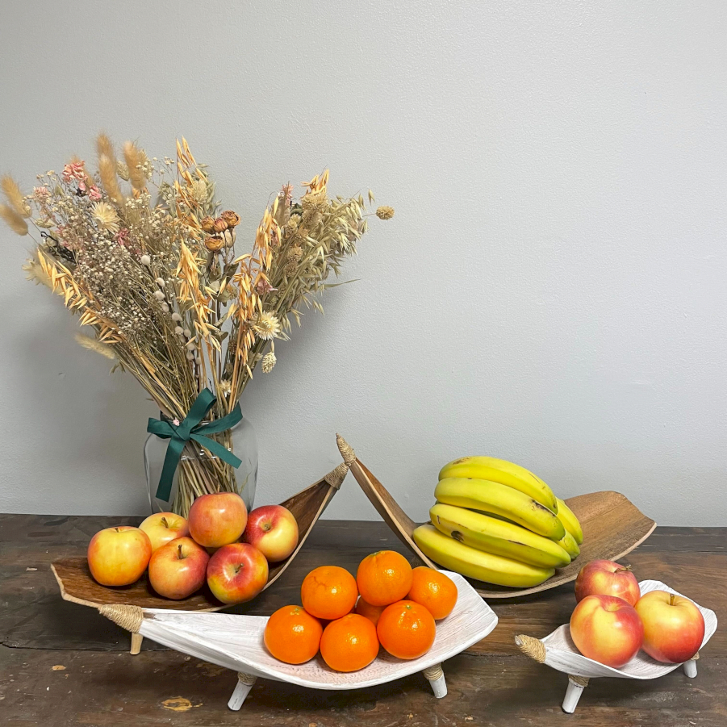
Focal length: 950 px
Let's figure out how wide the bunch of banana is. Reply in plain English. Maybe 0.20 meters.
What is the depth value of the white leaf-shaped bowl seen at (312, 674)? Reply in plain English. Roughly 1.05 meters from the viewpoint.
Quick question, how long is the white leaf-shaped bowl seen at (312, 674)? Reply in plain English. Approximately 0.42 meters.
